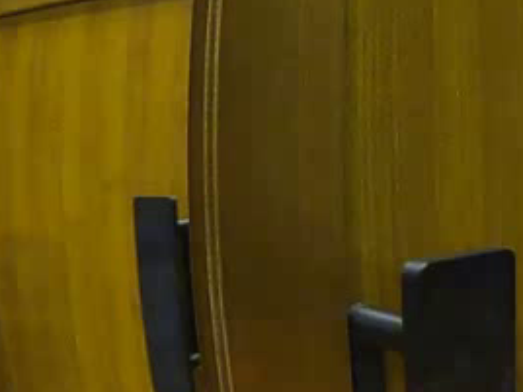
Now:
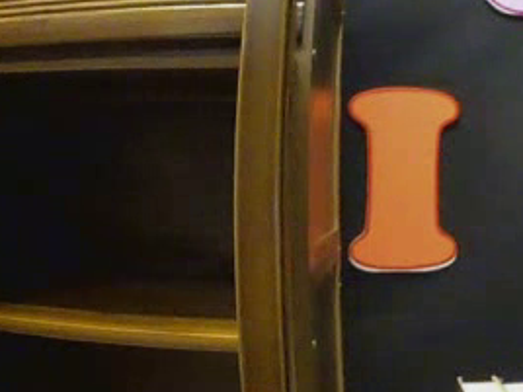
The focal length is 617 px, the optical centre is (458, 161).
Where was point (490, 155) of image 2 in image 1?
out of view
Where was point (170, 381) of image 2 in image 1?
hidden
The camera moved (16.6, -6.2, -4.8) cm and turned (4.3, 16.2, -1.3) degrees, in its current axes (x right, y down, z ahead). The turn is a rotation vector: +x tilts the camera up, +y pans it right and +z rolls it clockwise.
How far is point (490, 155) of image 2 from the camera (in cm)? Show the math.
Same point in image 1: out of view, so can't triangulate
Depth ≈ 98.3 cm
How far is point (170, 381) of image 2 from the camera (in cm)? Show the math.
Same point in image 1: hidden, so can't triangulate
Depth ≈ 77.7 cm
